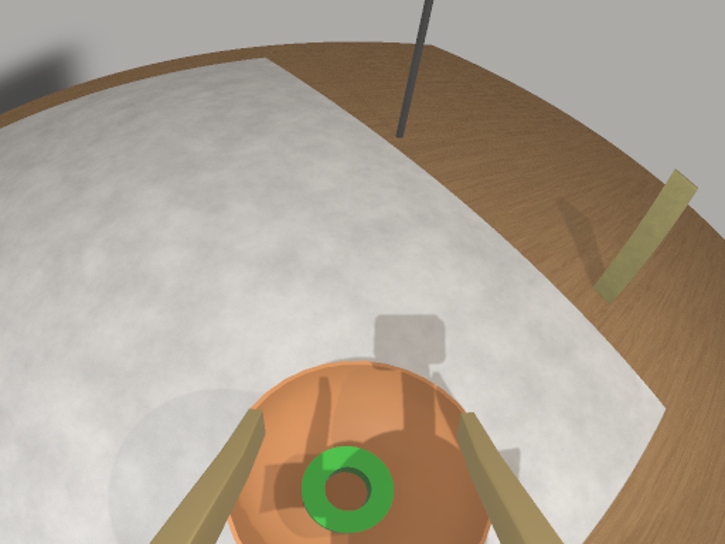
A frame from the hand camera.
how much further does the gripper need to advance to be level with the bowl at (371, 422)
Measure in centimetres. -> Roughly 13.8 cm
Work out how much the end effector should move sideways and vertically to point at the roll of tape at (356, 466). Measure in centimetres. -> Left: 0.5 cm and down: 10.9 cm
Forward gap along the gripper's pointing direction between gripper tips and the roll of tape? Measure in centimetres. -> Roughly 9.9 cm
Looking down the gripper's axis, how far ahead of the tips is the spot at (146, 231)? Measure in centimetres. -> Roughly 28.5 cm
